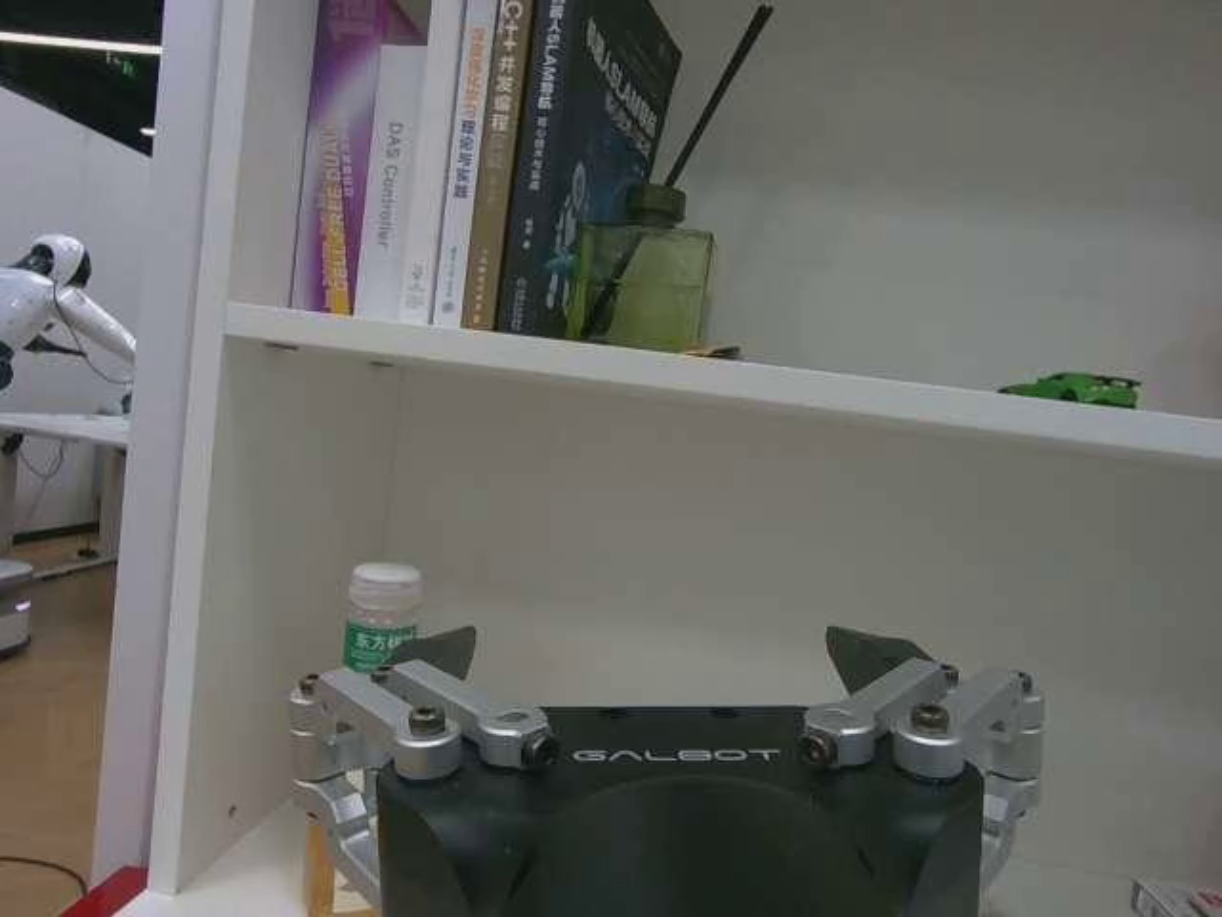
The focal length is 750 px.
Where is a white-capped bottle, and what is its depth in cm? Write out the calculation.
Pixel: (384, 591)
Endpoints: (351, 614), (417, 621)
Apparent size = √((417 − 351)² + (621 − 614)²) = 66 px
Physical size ≈ 3.8 cm
Depth = focal length × physical size / apparent size = 750 × 3.8 / 66 = 43.2 cm
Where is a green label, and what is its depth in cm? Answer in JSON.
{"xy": [367, 644], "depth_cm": 42.9}
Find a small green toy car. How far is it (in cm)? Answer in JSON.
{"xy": [1066, 386], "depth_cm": 42.1}
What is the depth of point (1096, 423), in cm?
35.0
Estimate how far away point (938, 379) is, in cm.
58.6
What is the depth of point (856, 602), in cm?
60.3
